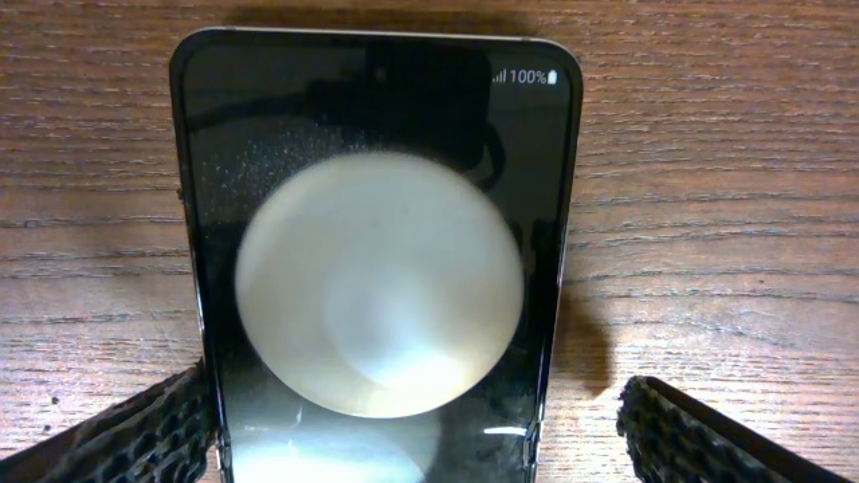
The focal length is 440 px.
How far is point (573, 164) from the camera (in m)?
0.083
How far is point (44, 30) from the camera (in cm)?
7.8
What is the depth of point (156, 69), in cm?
8.1
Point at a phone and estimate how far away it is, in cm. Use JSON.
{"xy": [293, 98], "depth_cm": 7.5}
